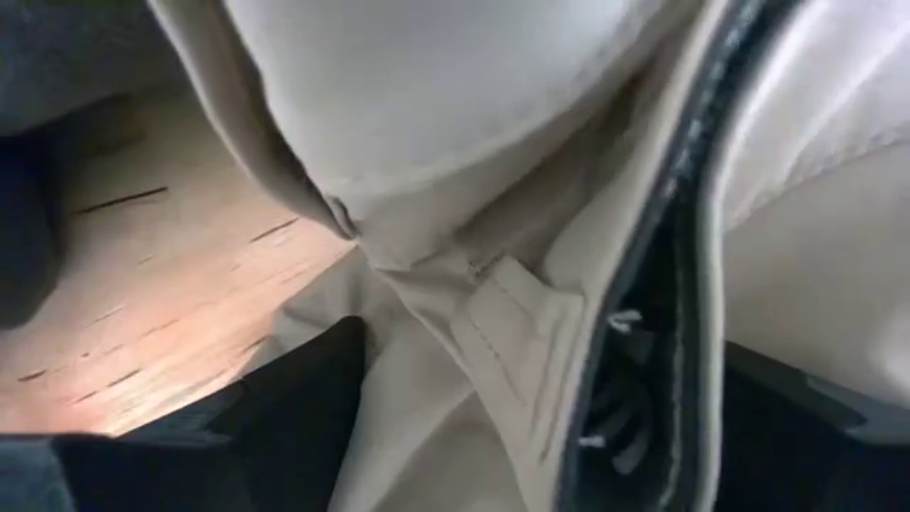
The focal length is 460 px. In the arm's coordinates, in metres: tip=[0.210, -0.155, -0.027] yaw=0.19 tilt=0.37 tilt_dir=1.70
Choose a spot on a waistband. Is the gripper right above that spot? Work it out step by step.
Waistband: at (496, 327)
Spot straight below the gripper: (501, 341)
Gap right in the image ≈ -0.004 m
Gap up in the image ≈ 0.007 m
Image right, in the arm's axes = (cos(yaw), sin(yaw)) = (cos(0.19), sin(0.19)) = (0.982, 0.189)
Image up, in the arm's axes = (-sin(yaw), cos(yaw)) = (-0.189, 0.982)
Move = gap right × image right + gap up × image up = -0.004 × (0.982, 0.189) + 0.007 × (-0.189, 0.982) = (-0.005, 0.006) m
Goal = tip + move = (0.210, -0.155) + (-0.005, 0.006) = (0.205, -0.149) m
Distance to move = √((-0.005)² + 0.006²) = 0.008 m
Lined up (within 0.02 m)? 0.008 < 0.02, so yes
